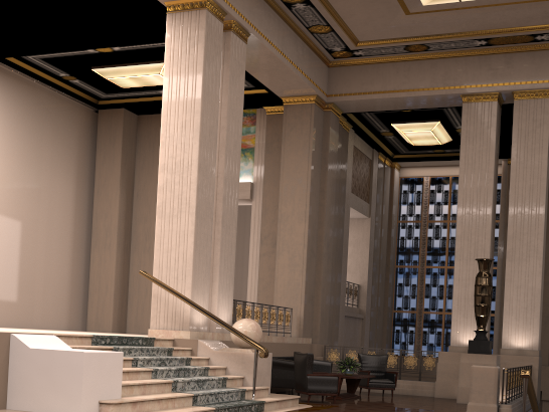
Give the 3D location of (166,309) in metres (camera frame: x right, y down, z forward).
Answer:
(-1.71, 1.62, 13.91)

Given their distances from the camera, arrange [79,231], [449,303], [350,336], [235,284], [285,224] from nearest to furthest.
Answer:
[285,224], [79,231], [350,336], [449,303], [235,284]

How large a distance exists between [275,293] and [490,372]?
6976 millimetres

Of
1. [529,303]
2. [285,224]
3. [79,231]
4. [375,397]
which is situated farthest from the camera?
[79,231]

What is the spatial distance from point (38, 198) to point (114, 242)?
7.44ft

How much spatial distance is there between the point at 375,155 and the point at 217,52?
1088 centimetres

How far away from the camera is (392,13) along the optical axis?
57.9 ft

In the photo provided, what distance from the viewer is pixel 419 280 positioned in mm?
26489

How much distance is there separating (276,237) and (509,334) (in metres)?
5.50

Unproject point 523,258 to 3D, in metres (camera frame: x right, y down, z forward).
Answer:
(5.03, 1.10, 18.50)

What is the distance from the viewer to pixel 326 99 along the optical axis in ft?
66.5

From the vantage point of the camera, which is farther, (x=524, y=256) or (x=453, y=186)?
(x=453, y=186)

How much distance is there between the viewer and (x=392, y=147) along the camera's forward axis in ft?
83.1

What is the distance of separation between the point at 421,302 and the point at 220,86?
1312 cm

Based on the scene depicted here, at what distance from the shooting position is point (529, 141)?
18848mm

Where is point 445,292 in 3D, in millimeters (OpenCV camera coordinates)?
(4973, 2550, 26191)

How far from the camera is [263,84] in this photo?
19.1 meters

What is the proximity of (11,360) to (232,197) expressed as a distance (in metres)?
6.92

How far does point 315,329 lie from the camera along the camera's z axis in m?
19.7

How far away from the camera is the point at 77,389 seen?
874cm

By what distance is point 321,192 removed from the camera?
20175 mm

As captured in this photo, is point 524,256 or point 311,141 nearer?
point 524,256

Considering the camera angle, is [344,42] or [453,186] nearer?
[344,42]
